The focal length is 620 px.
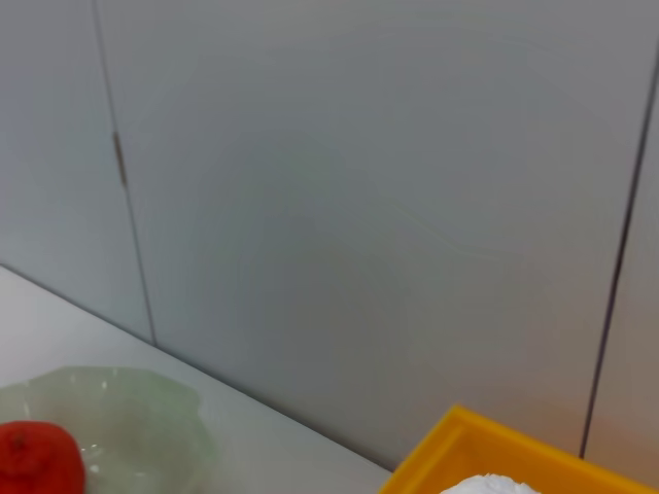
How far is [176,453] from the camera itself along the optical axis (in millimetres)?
472

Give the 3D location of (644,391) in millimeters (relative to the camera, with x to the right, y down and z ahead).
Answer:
(157, 73, 322)

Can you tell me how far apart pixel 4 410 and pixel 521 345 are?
1.208 feet

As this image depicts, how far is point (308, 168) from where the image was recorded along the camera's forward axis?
0.40m

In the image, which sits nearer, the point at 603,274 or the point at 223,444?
the point at 603,274

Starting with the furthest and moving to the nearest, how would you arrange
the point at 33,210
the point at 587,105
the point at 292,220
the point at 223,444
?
the point at 33,210, the point at 223,444, the point at 292,220, the point at 587,105

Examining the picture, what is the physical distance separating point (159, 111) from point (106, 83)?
0.203 feet

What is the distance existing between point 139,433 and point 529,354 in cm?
30.6

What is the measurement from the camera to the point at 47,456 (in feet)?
1.31

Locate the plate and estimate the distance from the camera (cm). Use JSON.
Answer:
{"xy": [123, 417], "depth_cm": 48.9}

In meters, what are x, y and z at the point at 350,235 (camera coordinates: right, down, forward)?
(0.009, -0.009, 0.402)

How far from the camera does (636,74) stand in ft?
0.89

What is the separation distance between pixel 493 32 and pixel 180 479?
0.36 m

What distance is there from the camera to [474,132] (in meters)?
0.33

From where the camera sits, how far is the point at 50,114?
22.33 inches

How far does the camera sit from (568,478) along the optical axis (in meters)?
0.33

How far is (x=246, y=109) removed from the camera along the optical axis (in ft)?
1.35

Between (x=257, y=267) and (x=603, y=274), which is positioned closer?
(x=603, y=274)
